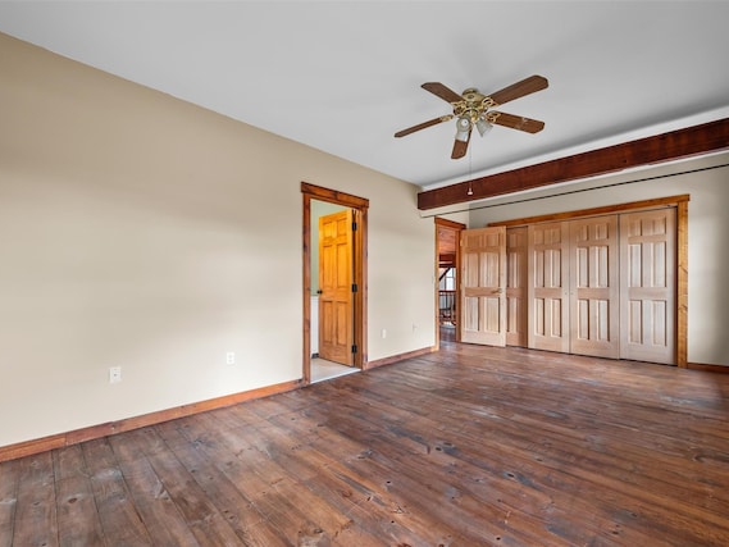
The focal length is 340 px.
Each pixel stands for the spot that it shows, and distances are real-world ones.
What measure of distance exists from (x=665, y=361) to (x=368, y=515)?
186 inches

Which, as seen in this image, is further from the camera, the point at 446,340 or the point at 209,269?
the point at 446,340

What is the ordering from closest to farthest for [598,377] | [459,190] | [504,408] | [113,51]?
[113,51] → [504,408] → [598,377] → [459,190]

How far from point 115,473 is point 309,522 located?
4.23 feet

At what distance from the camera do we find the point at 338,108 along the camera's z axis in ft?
9.68

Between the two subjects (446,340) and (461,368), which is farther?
(446,340)

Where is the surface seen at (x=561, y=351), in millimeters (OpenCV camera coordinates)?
(3059, 1206, 5035)

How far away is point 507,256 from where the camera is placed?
18.8ft

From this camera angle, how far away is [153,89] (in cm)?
277

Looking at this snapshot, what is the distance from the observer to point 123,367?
260 cm

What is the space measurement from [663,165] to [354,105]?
14.1ft

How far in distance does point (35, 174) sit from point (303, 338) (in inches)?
96.1

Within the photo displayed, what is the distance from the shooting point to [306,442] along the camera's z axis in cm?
239

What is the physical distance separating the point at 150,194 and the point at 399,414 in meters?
2.71

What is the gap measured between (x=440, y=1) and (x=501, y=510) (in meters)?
2.66

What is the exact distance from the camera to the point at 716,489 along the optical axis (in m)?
1.70

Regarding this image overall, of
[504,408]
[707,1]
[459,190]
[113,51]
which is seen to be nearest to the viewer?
[707,1]

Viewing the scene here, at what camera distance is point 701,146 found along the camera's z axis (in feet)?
9.27

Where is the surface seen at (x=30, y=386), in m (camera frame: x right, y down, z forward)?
(-2.14, 0.73, 2.27)

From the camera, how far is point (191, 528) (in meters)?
1.58

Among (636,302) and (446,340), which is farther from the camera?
(446,340)

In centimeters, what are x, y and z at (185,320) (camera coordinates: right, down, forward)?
(-150, 40, 290)

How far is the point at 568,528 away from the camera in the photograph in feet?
4.86
